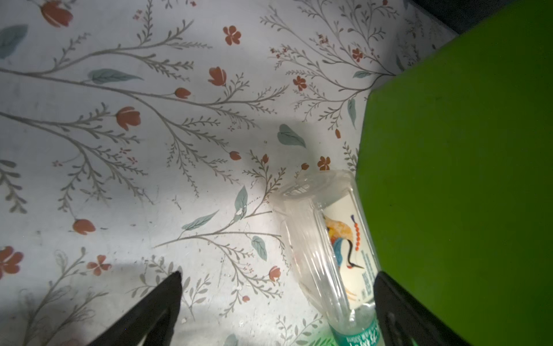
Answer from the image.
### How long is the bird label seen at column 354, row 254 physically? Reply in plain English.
The real-world length of the bird label seen at column 354, row 254 comes to approximately 73 mm.

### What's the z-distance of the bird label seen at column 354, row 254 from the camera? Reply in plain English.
The camera sees the bird label seen at column 354, row 254 at a depth of 134 mm.

